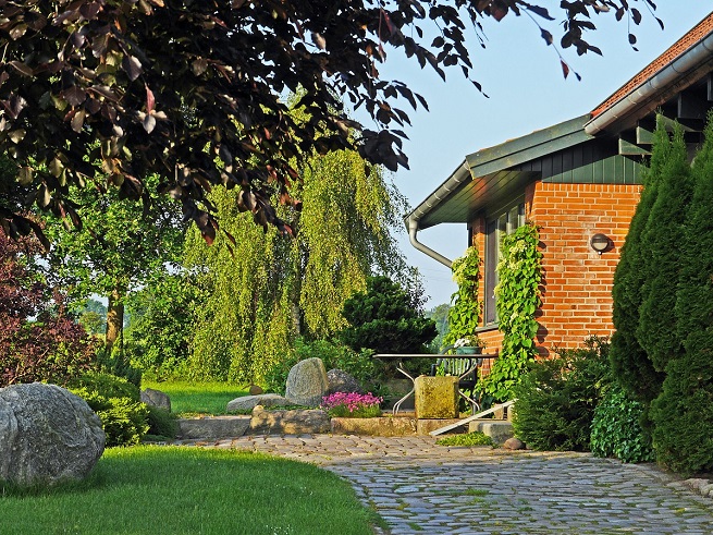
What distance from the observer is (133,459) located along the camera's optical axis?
9.24 m

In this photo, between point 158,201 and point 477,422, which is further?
point 158,201

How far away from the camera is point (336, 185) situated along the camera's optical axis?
23158 millimetres

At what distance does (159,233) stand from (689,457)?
64.0ft

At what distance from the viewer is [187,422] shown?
13030mm

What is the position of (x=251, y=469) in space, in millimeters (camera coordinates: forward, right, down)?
(8542, -895, 1725)

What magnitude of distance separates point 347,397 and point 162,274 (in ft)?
39.0

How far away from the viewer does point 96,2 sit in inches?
105

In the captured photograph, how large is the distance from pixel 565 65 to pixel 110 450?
8.23 m

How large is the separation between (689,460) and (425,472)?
7.56 ft

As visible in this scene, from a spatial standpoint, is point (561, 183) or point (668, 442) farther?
point (561, 183)

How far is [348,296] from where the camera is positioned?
75.1 ft

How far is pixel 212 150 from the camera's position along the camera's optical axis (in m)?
3.58

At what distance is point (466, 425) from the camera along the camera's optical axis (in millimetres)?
12824

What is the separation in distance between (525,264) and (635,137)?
79.1 inches

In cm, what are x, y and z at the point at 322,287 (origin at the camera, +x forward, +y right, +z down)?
(2280, -77, 45)

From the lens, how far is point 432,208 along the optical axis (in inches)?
590

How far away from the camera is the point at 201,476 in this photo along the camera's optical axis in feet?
26.1

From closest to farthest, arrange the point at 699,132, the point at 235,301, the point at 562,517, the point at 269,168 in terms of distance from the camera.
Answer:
1. the point at 269,168
2. the point at 562,517
3. the point at 699,132
4. the point at 235,301

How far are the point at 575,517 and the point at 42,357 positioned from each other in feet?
20.8

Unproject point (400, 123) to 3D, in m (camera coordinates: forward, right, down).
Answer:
(3.68, 0.16, -0.53)

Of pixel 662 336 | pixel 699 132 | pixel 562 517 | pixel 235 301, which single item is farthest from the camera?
pixel 235 301

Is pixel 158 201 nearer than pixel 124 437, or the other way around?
pixel 124 437
